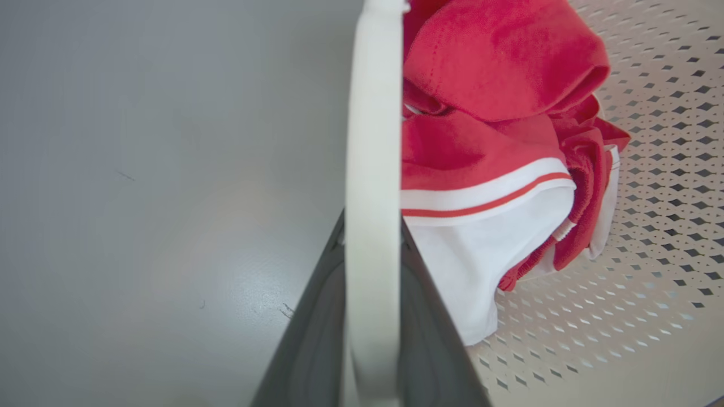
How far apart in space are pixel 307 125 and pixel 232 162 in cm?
6.6

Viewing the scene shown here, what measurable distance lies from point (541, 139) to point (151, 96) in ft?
0.849

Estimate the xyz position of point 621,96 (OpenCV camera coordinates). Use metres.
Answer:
(0.218, -0.082, 0.219)

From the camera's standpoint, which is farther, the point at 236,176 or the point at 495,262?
the point at 236,176

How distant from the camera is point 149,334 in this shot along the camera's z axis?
21.3cm

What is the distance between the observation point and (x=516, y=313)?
0.197 meters

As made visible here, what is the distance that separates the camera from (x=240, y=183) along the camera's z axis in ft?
0.720

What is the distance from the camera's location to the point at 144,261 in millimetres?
208

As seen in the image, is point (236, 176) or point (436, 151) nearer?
point (436, 151)

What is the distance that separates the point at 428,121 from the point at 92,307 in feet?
0.910

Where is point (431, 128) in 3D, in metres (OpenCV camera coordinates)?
(0.032, -0.030, 0.126)

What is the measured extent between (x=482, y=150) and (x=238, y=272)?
204 millimetres

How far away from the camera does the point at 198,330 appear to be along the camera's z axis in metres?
0.221

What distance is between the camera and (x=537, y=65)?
0.393 ft

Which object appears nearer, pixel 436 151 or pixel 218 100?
pixel 436 151

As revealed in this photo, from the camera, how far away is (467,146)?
0.122 m

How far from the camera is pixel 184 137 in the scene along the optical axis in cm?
20.7

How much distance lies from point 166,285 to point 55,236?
0.086 m

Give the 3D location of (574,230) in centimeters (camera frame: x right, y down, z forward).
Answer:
(15.1, 2.6, 18.9)

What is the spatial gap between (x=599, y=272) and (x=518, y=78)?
0.638 feet

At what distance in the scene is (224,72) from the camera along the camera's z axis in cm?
20.8
